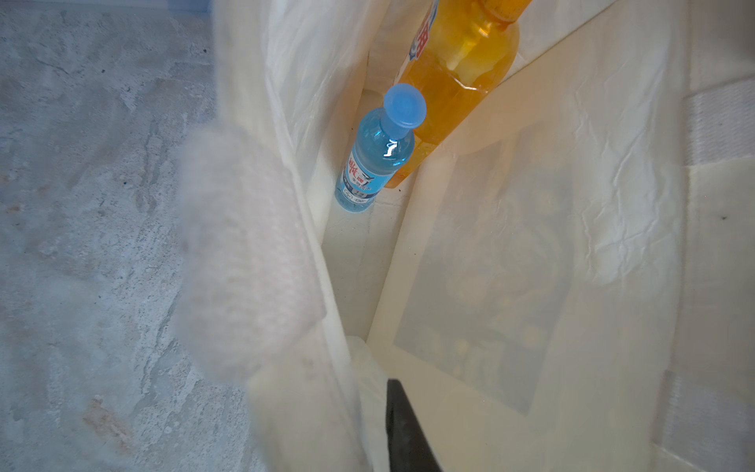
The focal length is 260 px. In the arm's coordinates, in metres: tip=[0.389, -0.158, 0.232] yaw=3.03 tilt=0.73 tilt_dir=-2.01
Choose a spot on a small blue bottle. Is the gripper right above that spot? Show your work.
Small blue bottle: pixel (383, 144)
Going straight down, the gripper lands at: (318, 329)
Error right in the image ≈ 0.033 m
Error up in the image ≈ 0.140 m
Image right, in the arm's axes = (cos(yaw), sin(yaw)) = (cos(3.03), sin(3.03)) = (-0.994, 0.111)
Image up, in the arm's axes = (-sin(yaw), cos(yaw)) = (-0.111, -0.994)
Move = error right × image right + error up × image up = 0.033 × (-0.994, 0.111) + 0.140 × (-0.111, -0.994) = (-0.048, -0.135) m
New position = tip + move = (0.389, -0.158) + (-0.048, -0.135) = (0.341, -0.293) m
Length of the move = √((-0.048)² + (-0.135)²) = 0.143 m
Lined up (within 0.02 m)? 0.143 ≥ 0.02, so no
